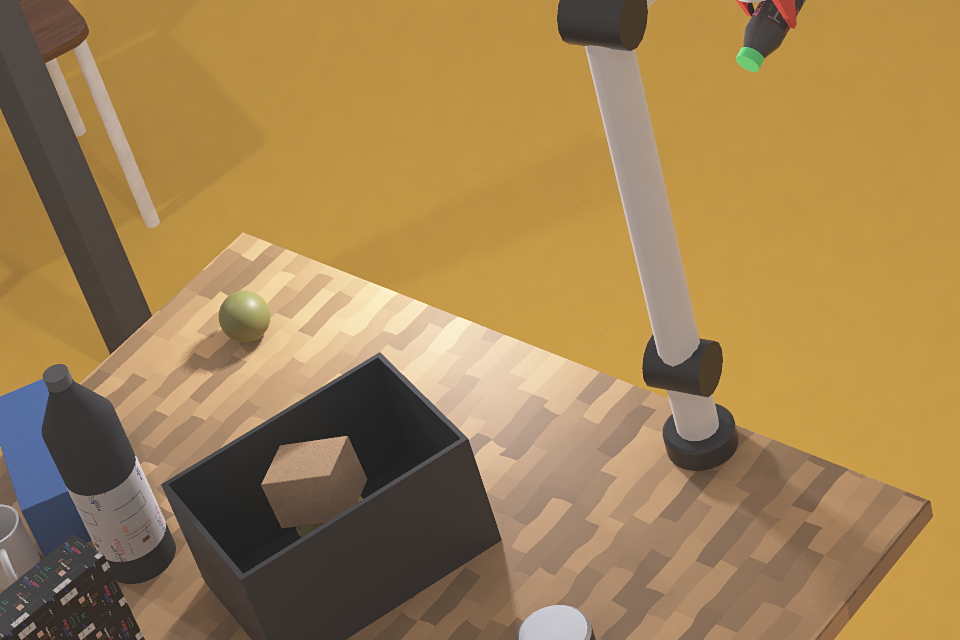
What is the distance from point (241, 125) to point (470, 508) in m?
2.225

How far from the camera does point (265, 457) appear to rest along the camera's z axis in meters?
3.027

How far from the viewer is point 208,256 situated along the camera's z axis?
4.784 m

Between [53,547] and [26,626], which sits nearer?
[26,626]

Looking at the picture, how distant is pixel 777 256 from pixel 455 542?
1.584 meters

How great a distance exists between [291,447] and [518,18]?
2.263 m

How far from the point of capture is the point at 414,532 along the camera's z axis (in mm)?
2936

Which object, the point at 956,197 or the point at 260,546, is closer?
the point at 260,546

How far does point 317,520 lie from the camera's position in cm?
296.1

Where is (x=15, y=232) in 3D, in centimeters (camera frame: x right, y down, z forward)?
(-88.8, -16.7, 497.5)

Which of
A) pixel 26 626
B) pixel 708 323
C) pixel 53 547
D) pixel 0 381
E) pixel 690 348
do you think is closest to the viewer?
pixel 26 626

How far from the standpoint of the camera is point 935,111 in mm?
4612

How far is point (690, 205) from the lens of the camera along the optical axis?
457.7 cm

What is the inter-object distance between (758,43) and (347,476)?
0.689 metres

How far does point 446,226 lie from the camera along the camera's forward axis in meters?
4.690

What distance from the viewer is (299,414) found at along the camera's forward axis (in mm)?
3022

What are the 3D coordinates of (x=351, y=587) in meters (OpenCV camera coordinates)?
(-0.144, 0.301, 2.925)
